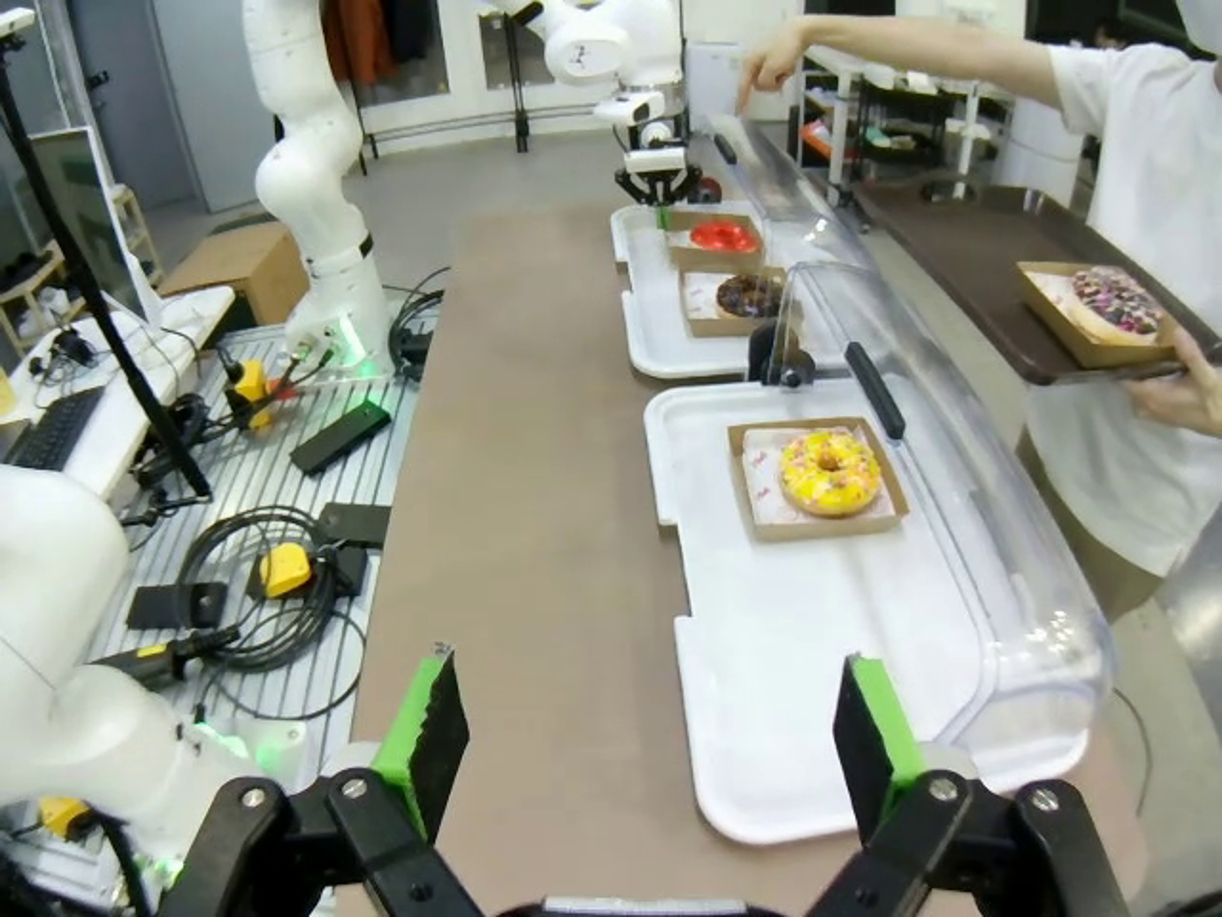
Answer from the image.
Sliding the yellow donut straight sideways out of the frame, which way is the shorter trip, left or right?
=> right
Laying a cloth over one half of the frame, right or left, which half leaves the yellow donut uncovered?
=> left
